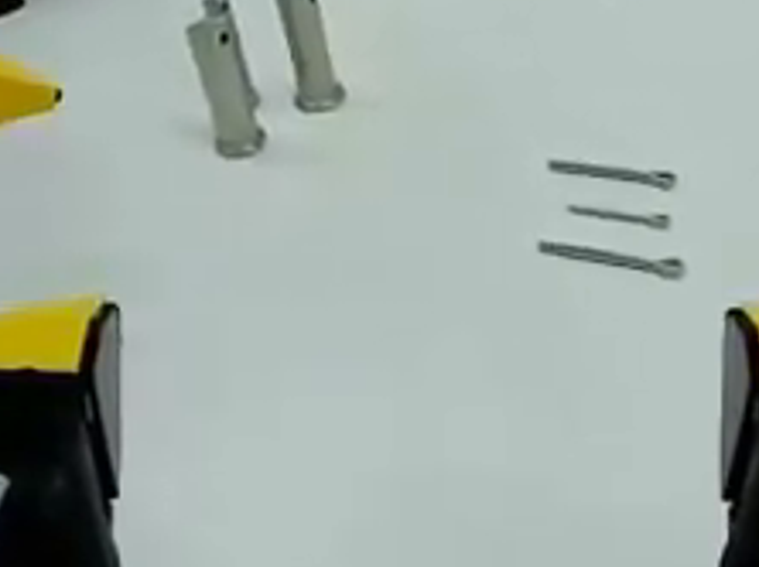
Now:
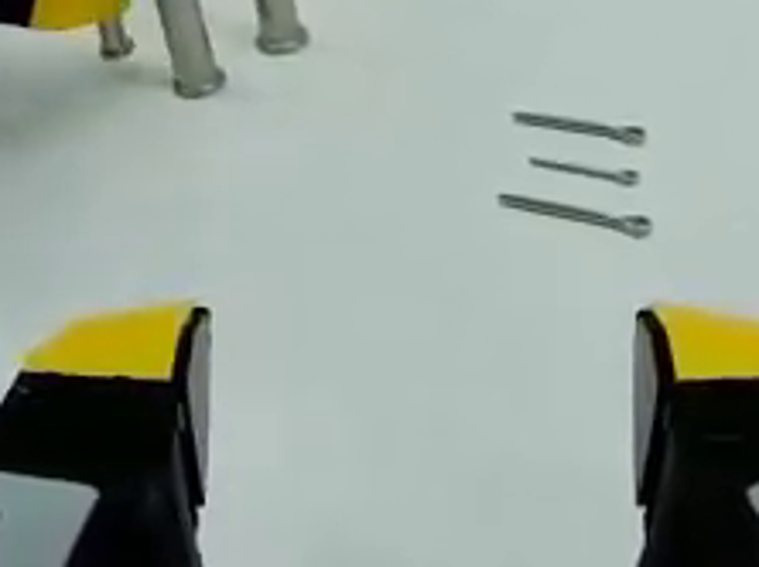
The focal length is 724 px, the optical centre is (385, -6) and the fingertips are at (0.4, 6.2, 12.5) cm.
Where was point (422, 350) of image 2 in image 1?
[470, 394]
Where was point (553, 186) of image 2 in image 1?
[590, 232]
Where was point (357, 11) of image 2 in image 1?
[391, 65]
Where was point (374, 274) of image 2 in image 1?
[420, 324]
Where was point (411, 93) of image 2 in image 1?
[449, 147]
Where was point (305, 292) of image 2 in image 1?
[354, 342]
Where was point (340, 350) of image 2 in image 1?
[390, 396]
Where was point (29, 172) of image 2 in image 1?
[78, 233]
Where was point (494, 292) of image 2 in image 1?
[537, 336]
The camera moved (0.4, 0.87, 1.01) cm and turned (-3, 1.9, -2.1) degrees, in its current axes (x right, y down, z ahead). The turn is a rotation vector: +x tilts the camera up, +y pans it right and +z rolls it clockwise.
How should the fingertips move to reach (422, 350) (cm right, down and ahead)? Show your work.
Same point in image 1: (470, 394)
Lens distortion: too large to triangulate
Depth by eye ≈ 19.0 cm
Right of the camera ≈ 1.1 cm
Down from the camera ≈ 10.2 cm
From the fingertips = (right, down, depth) - fingertips = (1.1, 10.2, 19.0) - (0.4, 6.2, 12.5) = (0.7, 4.0, 6.5) cm
Would the fingertips close on that exact spot? no
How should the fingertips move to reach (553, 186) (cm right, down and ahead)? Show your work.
Same point in image 1: (590, 232)
Lens distortion: too large to triangulate
Depth by eye ≈ 24.6 cm
Right of the camera ≈ 6.0 cm
Down from the camera ≈ 6.9 cm
From the fingertips = (right, down, depth) - fingertips = (6.0, 6.9, 24.6) - (0.4, 6.2, 12.5) = (5.6, 0.7, 12.1) cm
Would the fingertips close on that exact spot? no
